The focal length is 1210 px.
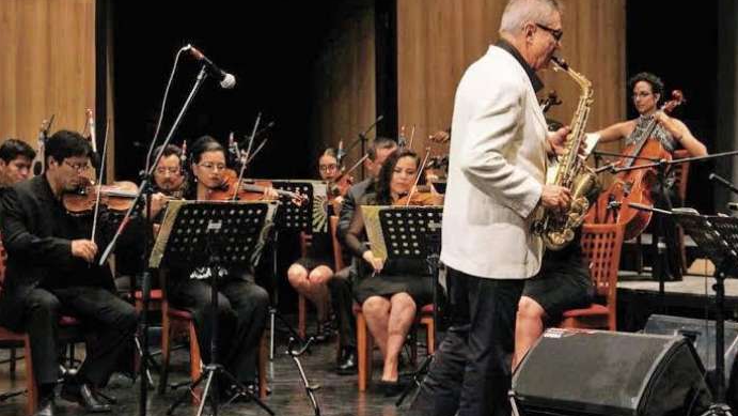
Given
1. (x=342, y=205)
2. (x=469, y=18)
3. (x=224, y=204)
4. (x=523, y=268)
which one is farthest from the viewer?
(x=469, y=18)

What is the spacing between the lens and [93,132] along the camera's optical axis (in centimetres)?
817

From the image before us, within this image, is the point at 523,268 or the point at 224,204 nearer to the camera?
the point at 523,268

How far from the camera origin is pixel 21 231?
5.95 metres

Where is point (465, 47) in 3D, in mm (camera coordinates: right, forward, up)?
(839, 10536, 1398)

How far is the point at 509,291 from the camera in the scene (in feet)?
13.6

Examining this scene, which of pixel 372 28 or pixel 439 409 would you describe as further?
pixel 372 28

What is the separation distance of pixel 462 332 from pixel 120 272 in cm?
436

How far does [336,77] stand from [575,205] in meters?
6.88

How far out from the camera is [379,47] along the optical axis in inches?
415

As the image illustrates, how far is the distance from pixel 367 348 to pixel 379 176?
1.01 meters

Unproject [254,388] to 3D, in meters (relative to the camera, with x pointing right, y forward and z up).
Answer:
(-0.62, 6.51, -0.97)

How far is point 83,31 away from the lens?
8.90m

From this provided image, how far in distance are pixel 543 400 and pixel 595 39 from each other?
6.52m

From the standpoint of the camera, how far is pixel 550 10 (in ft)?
13.9

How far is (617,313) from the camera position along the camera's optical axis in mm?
7895

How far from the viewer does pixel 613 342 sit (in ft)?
16.1

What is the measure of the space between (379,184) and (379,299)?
2.45 feet

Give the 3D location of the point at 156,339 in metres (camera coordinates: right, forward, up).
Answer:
(-1.47, 8.35, -0.91)

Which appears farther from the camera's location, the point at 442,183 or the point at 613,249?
the point at 442,183

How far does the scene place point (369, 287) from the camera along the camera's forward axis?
687cm

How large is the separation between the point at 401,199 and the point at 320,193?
1318 millimetres

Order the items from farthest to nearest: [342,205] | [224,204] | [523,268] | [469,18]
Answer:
[469,18]
[342,205]
[224,204]
[523,268]
